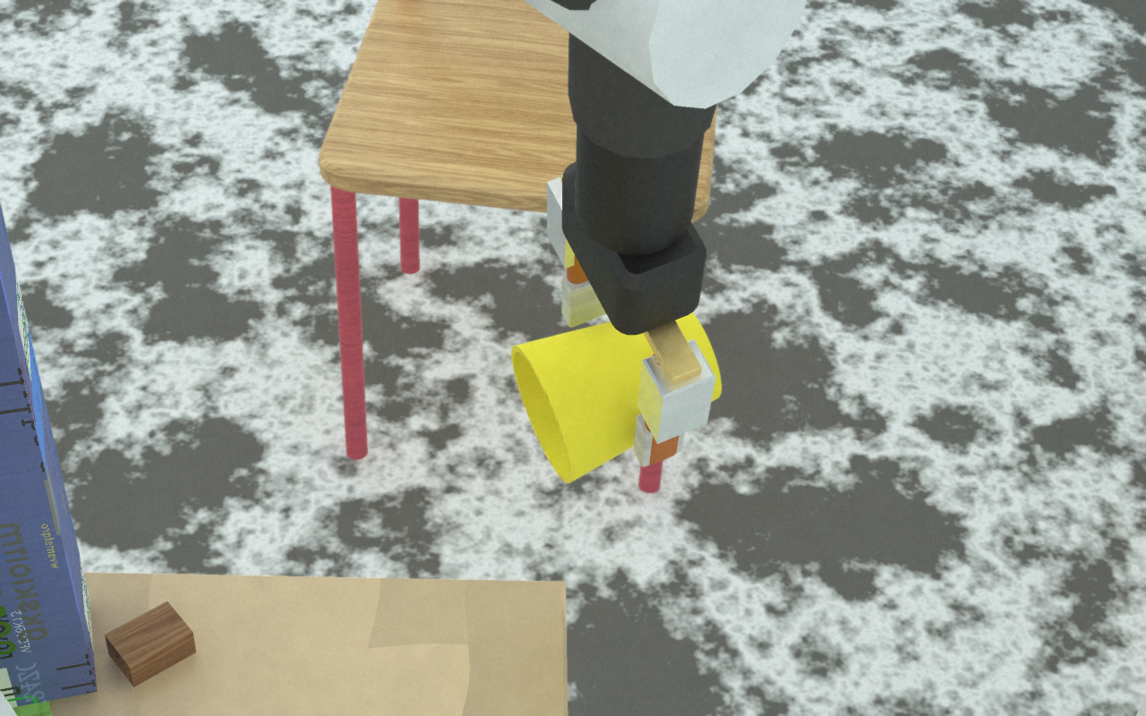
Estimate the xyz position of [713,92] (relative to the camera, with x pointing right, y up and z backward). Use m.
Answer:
(0.042, 0.080, -0.505)

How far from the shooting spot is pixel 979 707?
1924 mm

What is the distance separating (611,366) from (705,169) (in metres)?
1.187

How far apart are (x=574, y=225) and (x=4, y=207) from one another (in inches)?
81.02

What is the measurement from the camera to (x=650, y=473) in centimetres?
212.2

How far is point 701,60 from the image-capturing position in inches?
19.37

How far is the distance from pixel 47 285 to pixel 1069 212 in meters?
1.551

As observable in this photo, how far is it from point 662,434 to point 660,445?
0.040 meters

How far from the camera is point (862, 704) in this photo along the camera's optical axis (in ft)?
6.295

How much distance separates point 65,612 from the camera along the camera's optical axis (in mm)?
710

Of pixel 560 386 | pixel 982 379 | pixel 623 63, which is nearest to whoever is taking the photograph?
pixel 623 63

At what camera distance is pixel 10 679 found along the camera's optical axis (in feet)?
2.389

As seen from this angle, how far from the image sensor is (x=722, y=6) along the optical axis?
485 mm

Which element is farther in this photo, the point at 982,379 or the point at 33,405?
the point at 982,379

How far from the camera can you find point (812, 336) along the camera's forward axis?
238.8 cm

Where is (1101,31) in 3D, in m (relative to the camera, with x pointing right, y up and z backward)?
(0.958, 0.592, -3.047)

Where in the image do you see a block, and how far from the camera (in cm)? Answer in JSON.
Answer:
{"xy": [150, 643], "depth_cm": 75.6}

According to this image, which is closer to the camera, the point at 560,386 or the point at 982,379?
the point at 560,386
